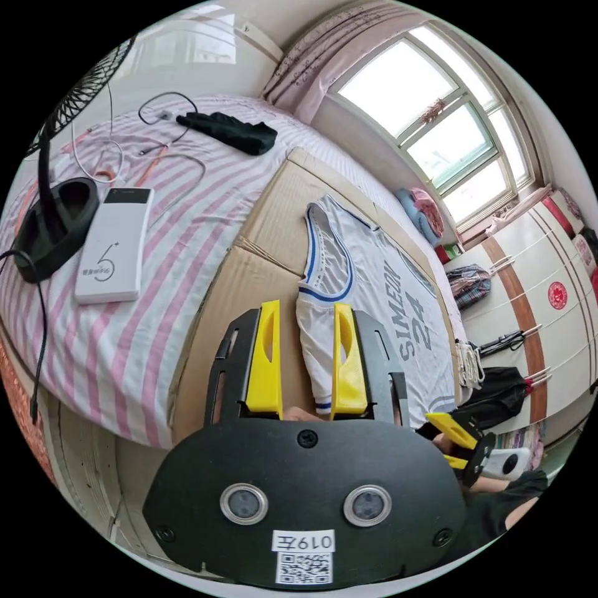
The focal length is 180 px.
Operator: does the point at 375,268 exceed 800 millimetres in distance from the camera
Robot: No
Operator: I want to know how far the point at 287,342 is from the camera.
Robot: The depth is 28 centimetres.
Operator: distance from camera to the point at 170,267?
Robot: Maybe 24 centimetres.
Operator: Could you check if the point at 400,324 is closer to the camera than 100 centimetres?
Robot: Yes
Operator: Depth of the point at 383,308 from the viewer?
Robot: 50 centimetres or so.
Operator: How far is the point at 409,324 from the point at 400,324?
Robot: Approximately 8 centimetres.
